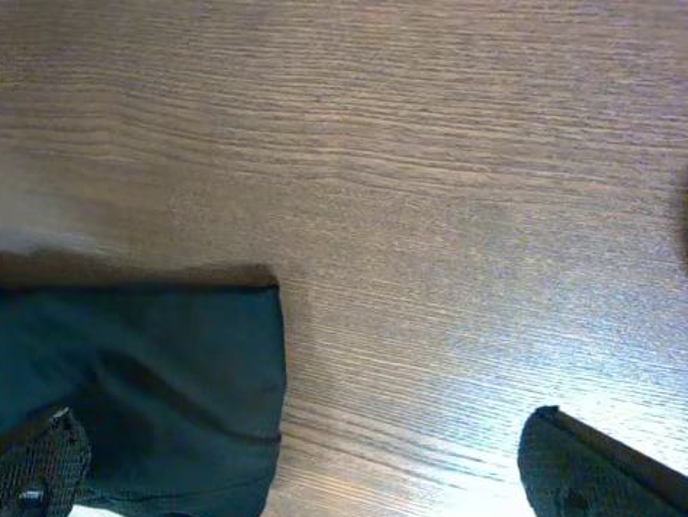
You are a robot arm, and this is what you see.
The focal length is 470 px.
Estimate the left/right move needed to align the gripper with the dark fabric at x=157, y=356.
left: 8.8 cm
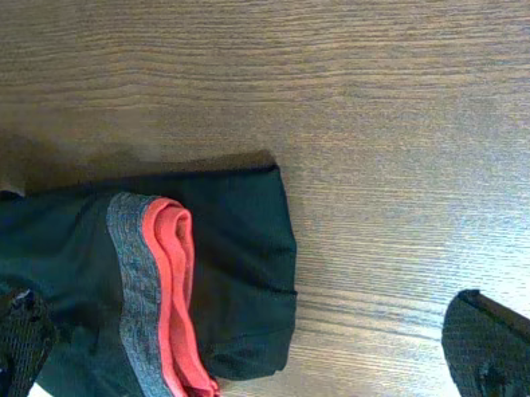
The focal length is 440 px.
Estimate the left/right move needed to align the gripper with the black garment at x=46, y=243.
left: 14.8 cm
